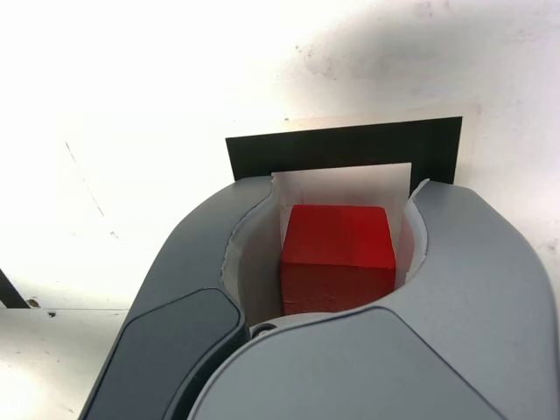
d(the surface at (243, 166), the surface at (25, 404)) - 13.6 inches
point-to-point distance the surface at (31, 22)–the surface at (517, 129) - 7.7 inches
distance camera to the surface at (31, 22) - 5.3 inches
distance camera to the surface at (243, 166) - 6.2 inches
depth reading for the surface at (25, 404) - 12.7 inches
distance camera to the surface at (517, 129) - 5.2 inches
